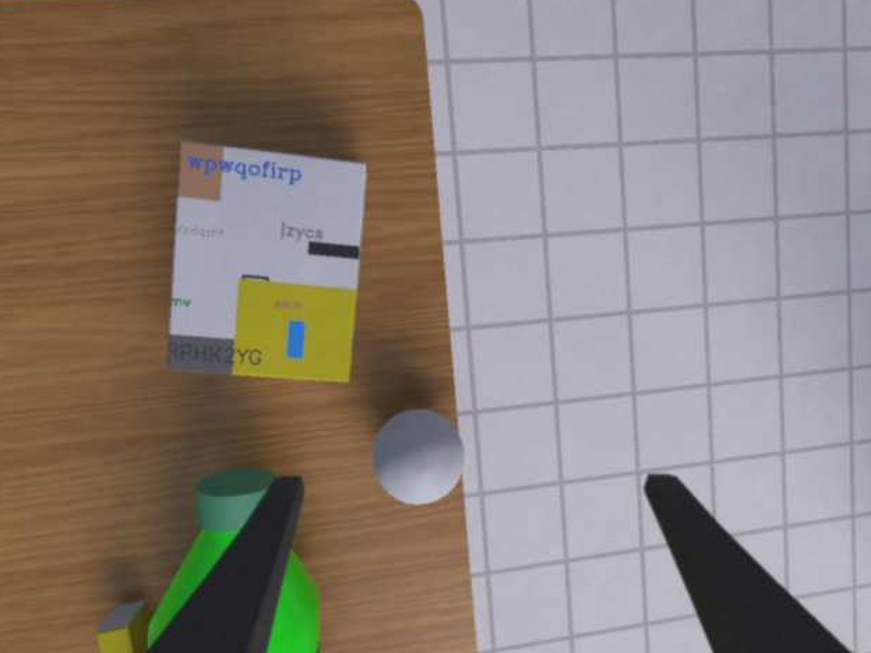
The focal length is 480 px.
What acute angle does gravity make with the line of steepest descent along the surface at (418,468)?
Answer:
82°
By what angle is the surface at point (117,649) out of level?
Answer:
0°
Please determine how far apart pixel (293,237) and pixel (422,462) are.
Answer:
102 mm
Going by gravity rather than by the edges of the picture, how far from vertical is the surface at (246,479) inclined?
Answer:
0°
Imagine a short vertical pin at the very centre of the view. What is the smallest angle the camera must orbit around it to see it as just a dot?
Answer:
9°
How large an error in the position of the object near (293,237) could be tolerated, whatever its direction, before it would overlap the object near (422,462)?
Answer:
25 mm
